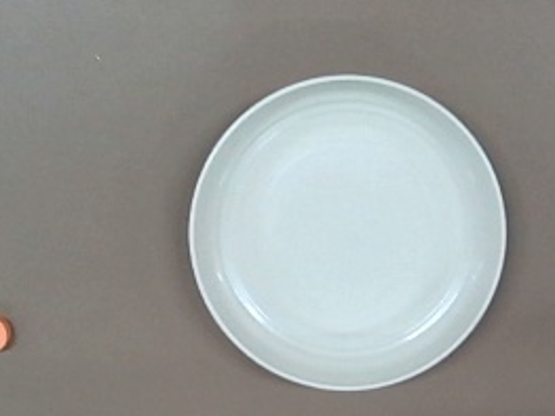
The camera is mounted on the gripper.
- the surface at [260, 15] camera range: 0.527 m
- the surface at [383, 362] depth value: 0.533 m
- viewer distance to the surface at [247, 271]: 0.538 m
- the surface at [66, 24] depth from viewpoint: 0.538 m
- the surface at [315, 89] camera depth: 0.512 m
